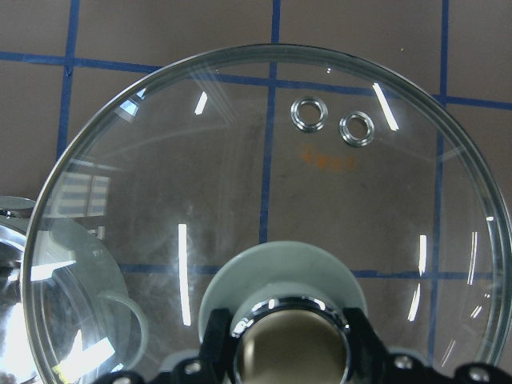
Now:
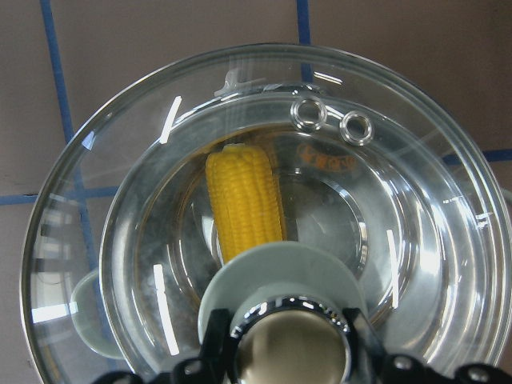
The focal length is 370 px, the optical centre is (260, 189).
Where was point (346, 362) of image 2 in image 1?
moved
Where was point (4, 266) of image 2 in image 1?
out of view
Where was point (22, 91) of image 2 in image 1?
out of view
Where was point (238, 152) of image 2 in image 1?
out of view
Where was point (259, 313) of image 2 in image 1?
moved
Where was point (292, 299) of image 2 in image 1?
moved
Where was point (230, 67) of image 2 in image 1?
out of view
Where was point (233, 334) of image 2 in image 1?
moved
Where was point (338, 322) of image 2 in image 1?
moved
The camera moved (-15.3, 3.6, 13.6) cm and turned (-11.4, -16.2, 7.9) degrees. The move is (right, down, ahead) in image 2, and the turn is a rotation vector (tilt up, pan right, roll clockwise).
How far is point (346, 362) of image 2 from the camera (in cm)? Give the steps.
Same point in image 1: it moved, so can't triangulate
Estimated depth: about 13.1 cm
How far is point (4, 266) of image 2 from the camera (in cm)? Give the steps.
Same point in image 1: out of view, so can't triangulate
Estimated depth: about 40.5 cm
